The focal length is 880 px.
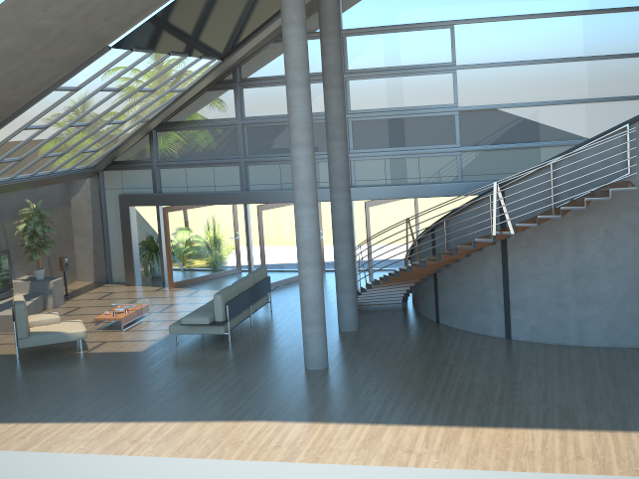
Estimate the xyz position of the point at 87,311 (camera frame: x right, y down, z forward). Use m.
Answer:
(-5.03, 1.56, 19.26)

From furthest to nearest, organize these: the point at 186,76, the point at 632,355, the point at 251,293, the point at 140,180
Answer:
the point at 140,180
the point at 186,76
the point at 251,293
the point at 632,355

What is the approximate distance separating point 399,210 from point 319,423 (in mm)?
9592

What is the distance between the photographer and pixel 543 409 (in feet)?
37.7

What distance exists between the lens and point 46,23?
1167 centimetres

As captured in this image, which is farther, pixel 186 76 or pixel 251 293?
pixel 186 76

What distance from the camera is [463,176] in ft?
63.1

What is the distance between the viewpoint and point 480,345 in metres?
14.6

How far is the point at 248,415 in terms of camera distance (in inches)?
471

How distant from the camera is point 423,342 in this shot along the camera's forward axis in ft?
49.3

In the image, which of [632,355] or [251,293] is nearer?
[632,355]

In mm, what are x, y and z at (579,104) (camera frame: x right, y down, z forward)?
(5571, -2879, 18711)

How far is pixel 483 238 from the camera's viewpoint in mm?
13626

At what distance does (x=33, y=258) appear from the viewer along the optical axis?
19753 mm

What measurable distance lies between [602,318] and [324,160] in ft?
25.9

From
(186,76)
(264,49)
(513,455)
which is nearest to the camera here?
(513,455)

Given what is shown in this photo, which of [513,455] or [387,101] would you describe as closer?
[513,455]

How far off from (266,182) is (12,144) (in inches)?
244

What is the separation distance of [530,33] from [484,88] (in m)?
1.51

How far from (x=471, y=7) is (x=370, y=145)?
370 cm

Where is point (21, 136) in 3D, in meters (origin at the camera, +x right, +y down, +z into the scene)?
(-5.37, -1.85, 15.79)

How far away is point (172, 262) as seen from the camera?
2119 centimetres

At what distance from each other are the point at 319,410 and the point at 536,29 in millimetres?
10489
